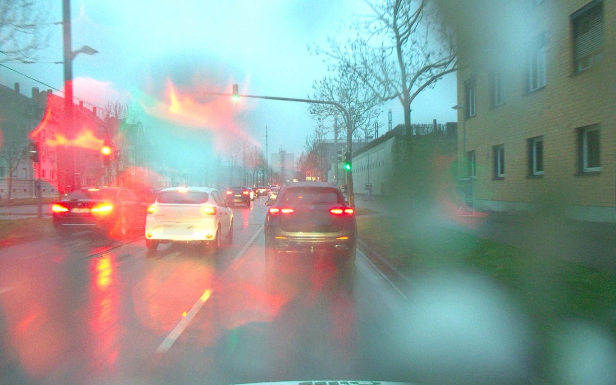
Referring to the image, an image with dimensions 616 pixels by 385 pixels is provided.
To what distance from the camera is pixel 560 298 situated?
5.96 meters

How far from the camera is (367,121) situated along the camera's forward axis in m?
27.1

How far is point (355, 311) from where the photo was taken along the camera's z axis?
372 inches

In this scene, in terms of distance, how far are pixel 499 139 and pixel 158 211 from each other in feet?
58.8

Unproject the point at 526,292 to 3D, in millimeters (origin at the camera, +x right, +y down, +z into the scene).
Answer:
(2705, 1251, 6583)

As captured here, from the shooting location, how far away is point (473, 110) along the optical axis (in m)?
29.5

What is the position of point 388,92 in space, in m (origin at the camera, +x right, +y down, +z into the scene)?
(2.33, -2.86, 16.02)

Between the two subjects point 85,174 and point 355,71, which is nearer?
point 355,71

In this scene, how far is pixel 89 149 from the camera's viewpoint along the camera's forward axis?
48579 mm

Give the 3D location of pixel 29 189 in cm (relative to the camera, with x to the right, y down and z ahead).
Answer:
(-4325, -4, 7887)

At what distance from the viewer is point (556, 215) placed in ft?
63.5

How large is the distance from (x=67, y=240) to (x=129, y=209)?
397cm

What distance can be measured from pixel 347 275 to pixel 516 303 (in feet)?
12.7

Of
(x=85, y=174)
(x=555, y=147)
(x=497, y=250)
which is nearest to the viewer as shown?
(x=497, y=250)

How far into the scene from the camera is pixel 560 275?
24.8 feet

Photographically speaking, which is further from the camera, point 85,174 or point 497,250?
point 85,174

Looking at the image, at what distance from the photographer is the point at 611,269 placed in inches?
316

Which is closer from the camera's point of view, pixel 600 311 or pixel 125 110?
pixel 600 311

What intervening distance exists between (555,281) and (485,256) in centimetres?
235

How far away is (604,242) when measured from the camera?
1134 centimetres

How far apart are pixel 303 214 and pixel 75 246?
8020mm

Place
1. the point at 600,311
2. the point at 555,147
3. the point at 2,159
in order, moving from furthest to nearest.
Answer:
the point at 2,159 > the point at 555,147 > the point at 600,311

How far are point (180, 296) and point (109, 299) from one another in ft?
14.0
